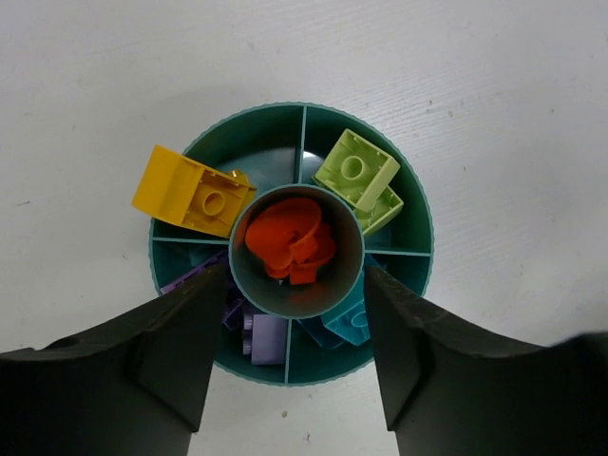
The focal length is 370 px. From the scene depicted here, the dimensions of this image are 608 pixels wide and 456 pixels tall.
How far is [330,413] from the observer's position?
29.6 centimetres

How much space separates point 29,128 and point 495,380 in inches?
13.04

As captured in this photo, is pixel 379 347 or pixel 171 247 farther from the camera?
pixel 171 247

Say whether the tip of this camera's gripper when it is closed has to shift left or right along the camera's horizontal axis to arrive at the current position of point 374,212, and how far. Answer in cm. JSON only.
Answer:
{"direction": "right", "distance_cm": 4.5}

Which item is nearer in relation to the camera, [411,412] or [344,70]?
[411,412]

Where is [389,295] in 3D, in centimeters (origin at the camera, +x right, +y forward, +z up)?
(2.4, 10.7, -1.8)

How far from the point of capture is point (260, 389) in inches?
11.42

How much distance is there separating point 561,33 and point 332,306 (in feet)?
0.987

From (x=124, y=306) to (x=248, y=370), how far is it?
0.134m

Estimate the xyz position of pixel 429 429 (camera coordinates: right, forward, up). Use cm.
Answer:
(2.5, 7.4, -3.9)

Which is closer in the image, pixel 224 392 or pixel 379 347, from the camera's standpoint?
pixel 379 347

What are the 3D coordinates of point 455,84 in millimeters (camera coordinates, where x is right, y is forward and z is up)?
(117, 291, 118)

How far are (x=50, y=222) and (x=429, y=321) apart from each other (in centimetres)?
28.8

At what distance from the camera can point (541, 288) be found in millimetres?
304

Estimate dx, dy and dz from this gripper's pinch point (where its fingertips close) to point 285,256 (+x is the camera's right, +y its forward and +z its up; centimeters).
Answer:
(-0.6, 5.8, 0.3)

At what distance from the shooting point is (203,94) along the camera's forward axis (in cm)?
27.7

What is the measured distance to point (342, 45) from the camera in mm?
283

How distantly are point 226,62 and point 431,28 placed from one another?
161mm

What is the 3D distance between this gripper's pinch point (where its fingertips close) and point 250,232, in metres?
0.059

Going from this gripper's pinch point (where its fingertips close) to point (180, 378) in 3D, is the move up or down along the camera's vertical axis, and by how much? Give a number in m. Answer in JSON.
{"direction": "down", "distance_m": 0.023}

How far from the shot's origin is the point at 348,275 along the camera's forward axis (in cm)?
18.1

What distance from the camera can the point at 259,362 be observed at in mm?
207

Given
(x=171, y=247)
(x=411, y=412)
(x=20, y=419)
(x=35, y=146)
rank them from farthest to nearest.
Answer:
(x=35, y=146) → (x=171, y=247) → (x=411, y=412) → (x=20, y=419)

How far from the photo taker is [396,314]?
0.308 feet

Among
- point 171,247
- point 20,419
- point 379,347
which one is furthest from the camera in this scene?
point 171,247

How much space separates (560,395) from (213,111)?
280 millimetres

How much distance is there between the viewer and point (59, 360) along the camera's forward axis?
5.5 centimetres
